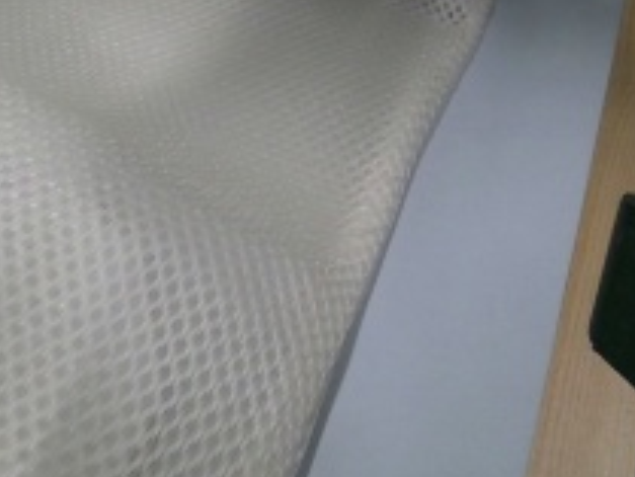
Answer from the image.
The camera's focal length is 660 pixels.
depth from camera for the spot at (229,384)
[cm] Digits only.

14.3

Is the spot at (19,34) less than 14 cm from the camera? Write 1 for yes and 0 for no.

0

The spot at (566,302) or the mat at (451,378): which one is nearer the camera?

mat at (451,378)

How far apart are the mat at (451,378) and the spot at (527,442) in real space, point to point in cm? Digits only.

2.3

